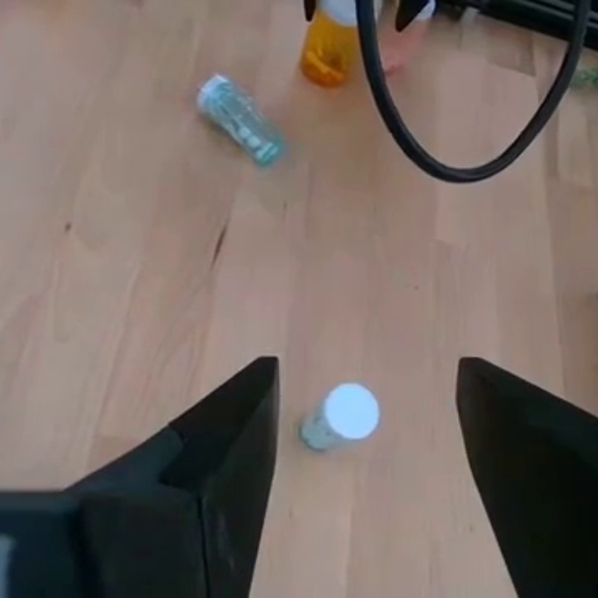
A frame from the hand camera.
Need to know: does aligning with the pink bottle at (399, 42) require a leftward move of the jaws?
No.
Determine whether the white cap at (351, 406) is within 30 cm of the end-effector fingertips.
Yes.
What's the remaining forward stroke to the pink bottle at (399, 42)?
35.5 cm.
